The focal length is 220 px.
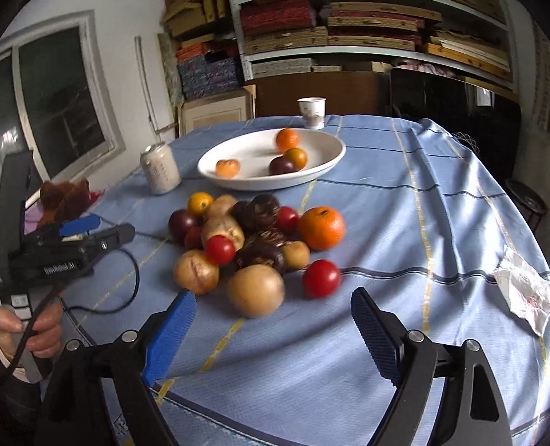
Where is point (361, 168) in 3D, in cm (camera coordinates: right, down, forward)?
(14.7, -9.3, 35.4)

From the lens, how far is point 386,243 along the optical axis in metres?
0.215

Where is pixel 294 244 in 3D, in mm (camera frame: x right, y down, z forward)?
(18, 19, 203)

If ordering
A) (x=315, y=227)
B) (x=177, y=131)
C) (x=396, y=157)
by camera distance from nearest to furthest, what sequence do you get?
(x=315, y=227) → (x=396, y=157) → (x=177, y=131)

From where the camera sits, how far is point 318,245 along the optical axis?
8.36 inches

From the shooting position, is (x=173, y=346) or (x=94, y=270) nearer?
(x=173, y=346)

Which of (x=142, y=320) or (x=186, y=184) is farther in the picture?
(x=186, y=184)

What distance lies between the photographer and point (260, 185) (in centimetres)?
29.4

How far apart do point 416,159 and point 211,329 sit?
1.420 ft

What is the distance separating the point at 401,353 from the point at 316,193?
264mm

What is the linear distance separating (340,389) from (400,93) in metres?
1.353

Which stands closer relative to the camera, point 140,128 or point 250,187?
point 250,187

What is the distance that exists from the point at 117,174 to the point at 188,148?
3.291 feet

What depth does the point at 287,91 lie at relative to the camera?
1.257 m

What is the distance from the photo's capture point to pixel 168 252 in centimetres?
25.3

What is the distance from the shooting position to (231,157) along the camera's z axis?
0.441 metres

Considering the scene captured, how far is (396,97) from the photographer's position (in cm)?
97.7

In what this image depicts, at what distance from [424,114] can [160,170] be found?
1.322 meters

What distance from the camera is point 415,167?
0.332 m

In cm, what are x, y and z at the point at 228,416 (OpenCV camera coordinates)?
(-2.9, 12.0, 9.9)

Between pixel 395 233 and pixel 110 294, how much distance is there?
0.333 metres

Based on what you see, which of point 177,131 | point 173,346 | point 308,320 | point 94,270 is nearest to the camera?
point 173,346

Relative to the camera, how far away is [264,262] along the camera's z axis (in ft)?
0.600
